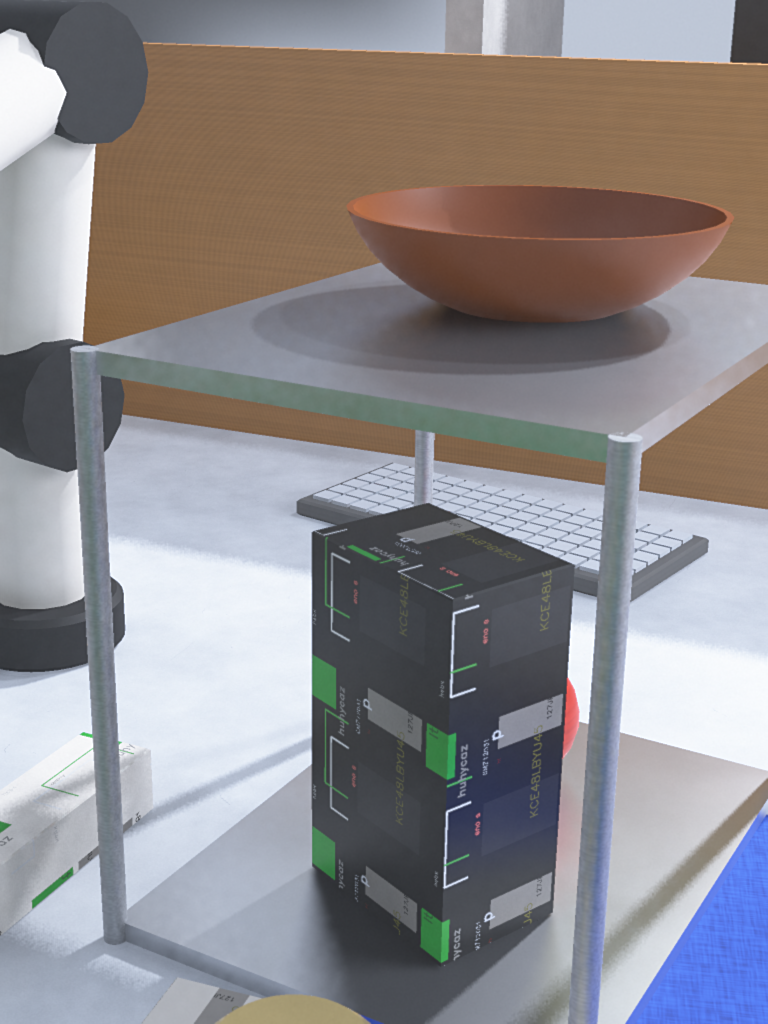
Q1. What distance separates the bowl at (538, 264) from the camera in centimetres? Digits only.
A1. 58.5

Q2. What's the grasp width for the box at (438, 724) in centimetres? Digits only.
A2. 11.7

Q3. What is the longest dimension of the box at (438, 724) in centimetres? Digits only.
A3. 19.8

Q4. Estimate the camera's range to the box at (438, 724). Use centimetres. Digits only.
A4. 60.0

